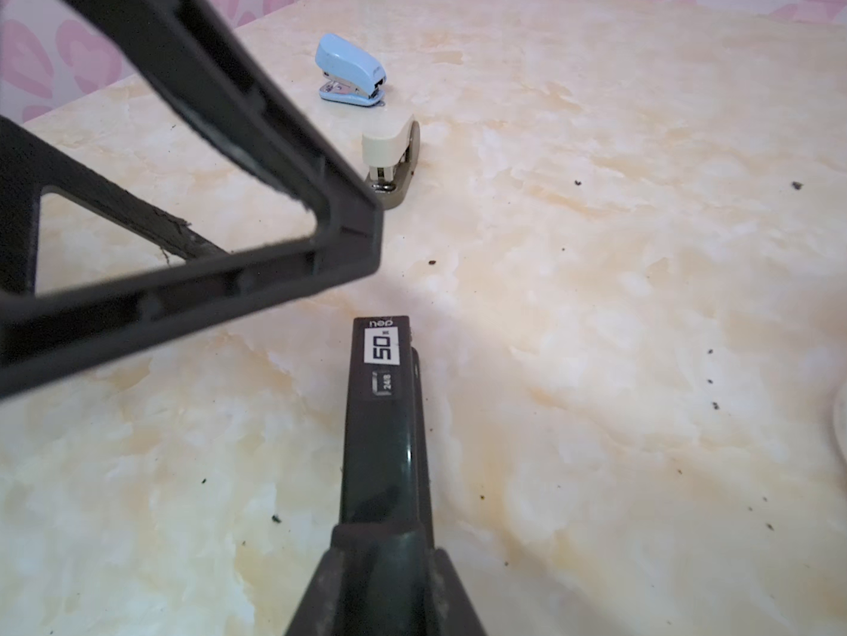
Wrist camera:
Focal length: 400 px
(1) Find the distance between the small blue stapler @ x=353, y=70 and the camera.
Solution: Estimated at 32.1 centimetres.
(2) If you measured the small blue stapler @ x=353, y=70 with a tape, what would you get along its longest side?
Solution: Roughly 5.8 centimetres.
